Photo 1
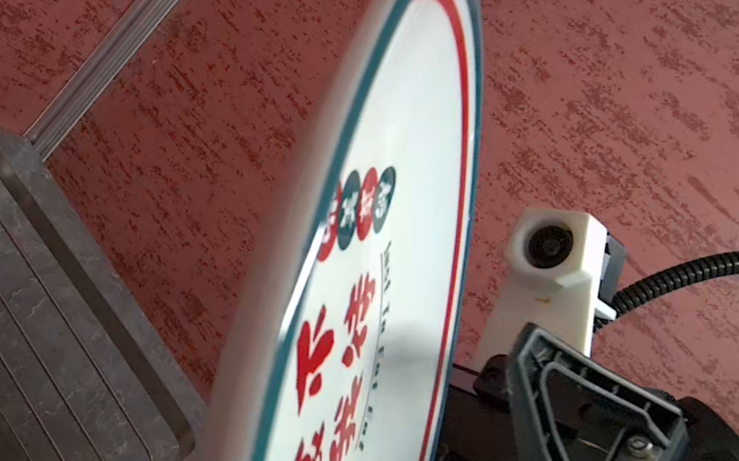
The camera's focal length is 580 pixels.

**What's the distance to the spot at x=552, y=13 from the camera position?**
74.0 cm

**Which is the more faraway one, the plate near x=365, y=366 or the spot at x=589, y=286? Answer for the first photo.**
the spot at x=589, y=286

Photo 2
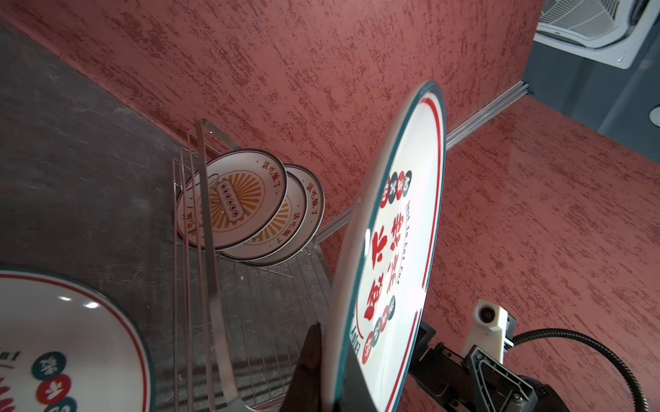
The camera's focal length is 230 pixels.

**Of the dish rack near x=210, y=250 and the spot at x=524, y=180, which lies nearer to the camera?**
the dish rack near x=210, y=250

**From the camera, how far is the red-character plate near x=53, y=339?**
18.3 cm

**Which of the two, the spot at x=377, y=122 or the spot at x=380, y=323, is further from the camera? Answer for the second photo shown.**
the spot at x=377, y=122

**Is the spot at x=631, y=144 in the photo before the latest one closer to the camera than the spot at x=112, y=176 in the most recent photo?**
no

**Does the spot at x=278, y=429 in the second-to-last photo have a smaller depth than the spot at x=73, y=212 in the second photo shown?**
yes

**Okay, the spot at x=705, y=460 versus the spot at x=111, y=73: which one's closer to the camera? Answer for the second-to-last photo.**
the spot at x=705, y=460

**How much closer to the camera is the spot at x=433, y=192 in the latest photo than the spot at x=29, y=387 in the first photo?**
19.8 cm

